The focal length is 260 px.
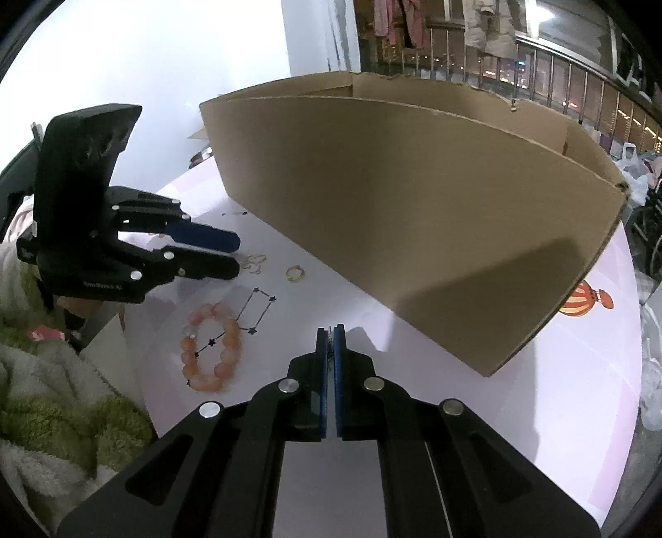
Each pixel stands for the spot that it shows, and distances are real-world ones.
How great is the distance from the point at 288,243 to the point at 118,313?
0.181m

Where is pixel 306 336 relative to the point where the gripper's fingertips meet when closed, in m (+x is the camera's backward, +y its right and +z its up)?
(-0.015, -0.013, 0.000)

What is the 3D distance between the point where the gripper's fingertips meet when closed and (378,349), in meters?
0.028

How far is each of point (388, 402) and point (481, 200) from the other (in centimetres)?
6.8

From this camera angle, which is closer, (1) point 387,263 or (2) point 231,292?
(1) point 387,263

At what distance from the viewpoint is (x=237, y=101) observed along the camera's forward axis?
127 millimetres

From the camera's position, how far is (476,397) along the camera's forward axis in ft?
0.346

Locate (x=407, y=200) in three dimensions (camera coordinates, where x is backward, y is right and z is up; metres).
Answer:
(-0.088, 0.030, 0.027)

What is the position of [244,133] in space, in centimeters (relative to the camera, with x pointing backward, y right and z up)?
(-14.8, -5.7, 9.7)

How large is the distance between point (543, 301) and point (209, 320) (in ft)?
0.597

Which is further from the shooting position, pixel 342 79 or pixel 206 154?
pixel 206 154

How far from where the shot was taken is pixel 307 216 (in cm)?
15.6

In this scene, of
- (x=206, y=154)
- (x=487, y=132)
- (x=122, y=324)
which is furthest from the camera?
(x=206, y=154)

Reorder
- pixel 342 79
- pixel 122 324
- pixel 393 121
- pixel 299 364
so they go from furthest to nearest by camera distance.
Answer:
pixel 342 79
pixel 122 324
pixel 299 364
pixel 393 121

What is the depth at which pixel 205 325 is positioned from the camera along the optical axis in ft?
0.514

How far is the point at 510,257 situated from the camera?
0.067m

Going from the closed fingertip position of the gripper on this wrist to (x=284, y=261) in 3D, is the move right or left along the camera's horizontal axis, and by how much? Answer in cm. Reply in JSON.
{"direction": "left", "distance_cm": 3.3}

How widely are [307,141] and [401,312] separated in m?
0.104

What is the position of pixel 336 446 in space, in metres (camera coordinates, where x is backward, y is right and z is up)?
(-0.102, 0.004, -0.082)

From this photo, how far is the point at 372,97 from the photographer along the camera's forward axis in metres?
0.278

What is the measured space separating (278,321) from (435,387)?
0.099 meters

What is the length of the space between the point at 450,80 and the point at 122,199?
2423 millimetres

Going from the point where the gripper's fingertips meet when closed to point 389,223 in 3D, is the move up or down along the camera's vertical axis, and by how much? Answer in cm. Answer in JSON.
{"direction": "up", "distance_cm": 5.8}

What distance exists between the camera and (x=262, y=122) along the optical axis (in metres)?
0.124

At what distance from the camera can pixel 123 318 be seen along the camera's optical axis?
17.3 centimetres

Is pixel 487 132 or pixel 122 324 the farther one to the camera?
pixel 122 324

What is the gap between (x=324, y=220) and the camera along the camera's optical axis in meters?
0.144
